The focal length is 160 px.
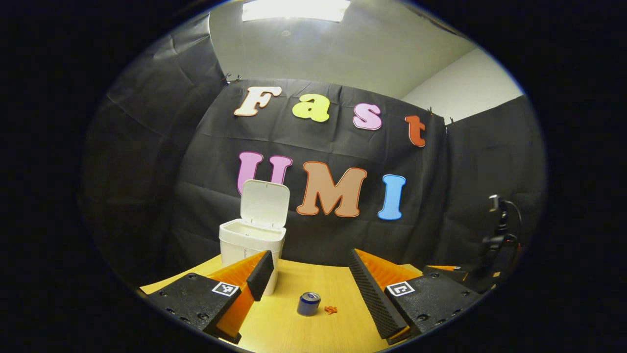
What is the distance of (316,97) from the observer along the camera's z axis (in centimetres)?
86.0

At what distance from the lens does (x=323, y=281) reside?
542mm

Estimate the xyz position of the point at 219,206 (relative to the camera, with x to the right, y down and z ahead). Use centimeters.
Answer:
(-51.4, 17.3, 72.0)

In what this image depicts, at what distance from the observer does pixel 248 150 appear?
780 mm

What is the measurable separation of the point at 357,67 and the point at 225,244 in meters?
2.26

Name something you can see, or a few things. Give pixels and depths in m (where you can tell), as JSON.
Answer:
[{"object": "small orange crumpled paper", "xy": [330, 309]}, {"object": "cable", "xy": [518, 213]}, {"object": "blue pop can", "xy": [308, 303]}, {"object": "wooden table", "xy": [313, 282], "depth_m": 0.527}, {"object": "white desktop bin", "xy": [251, 241], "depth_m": 0.356}]

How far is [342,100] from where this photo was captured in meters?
0.86

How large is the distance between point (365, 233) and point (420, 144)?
69.7 cm

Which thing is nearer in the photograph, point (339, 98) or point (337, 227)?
point (337, 227)

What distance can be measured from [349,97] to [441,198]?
939mm

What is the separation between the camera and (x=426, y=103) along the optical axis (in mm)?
1194

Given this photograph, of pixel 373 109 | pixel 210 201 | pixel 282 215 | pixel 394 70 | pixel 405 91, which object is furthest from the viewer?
pixel 405 91

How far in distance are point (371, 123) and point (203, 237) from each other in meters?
1.26

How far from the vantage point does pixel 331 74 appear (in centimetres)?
165.9

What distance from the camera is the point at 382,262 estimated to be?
0.10 metres

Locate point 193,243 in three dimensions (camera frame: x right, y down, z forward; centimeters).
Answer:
(-74.8, 46.5, 66.4)

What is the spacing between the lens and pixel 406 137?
79.2 centimetres
